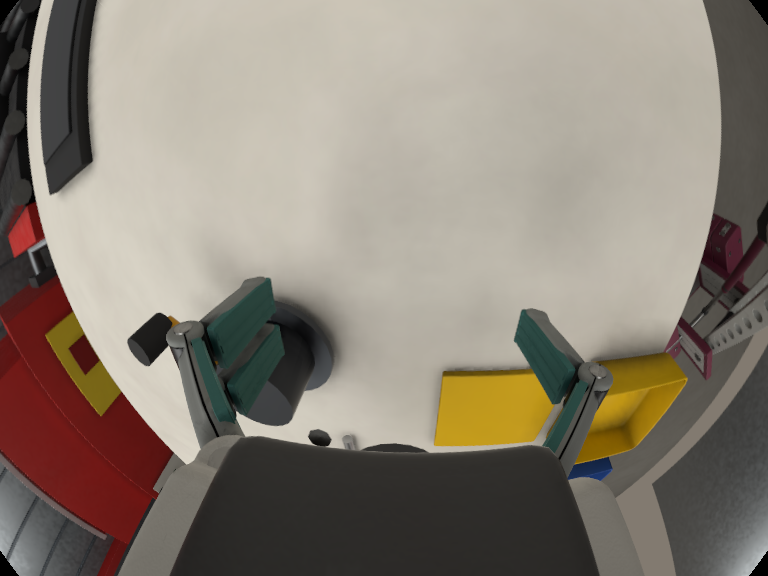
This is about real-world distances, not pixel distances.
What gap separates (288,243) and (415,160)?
103 millimetres

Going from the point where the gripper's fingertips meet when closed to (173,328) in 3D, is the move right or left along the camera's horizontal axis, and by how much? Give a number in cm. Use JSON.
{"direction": "left", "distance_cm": 8.0}

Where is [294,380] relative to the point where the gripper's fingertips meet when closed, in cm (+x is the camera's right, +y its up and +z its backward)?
(-7.0, -4.9, -5.4)

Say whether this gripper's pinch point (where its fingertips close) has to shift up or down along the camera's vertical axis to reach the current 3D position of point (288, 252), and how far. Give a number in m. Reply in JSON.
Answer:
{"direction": "up", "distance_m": 0.042}

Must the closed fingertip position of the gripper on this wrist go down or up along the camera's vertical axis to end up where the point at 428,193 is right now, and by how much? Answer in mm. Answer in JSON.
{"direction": "up", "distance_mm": 73}

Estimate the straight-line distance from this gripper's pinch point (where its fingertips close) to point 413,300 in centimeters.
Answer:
6.7

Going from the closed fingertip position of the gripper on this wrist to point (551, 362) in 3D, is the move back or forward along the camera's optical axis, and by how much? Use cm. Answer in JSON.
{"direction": "back", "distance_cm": 3.9}

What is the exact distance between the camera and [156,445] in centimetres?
111.3

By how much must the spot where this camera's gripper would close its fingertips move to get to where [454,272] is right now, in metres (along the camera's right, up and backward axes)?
(0.040, 0.027, -0.051)

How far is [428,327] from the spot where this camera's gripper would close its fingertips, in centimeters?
8.1

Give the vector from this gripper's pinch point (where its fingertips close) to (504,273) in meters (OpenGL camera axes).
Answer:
(0.075, 0.027, -0.046)

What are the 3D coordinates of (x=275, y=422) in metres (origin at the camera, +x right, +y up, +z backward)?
(-0.085, -0.106, -0.191)

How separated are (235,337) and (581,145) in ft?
0.69

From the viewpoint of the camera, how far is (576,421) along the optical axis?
60mm

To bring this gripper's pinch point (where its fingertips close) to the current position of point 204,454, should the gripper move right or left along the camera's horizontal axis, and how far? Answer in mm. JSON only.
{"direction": "left", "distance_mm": 41}

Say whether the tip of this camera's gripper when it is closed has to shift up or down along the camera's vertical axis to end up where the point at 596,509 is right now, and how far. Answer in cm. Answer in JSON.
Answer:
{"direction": "down", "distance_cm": 1.8}

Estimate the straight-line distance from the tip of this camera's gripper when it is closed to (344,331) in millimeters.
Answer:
97

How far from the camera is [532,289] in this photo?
180 millimetres

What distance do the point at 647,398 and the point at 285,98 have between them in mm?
452

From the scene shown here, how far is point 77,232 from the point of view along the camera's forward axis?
216 mm
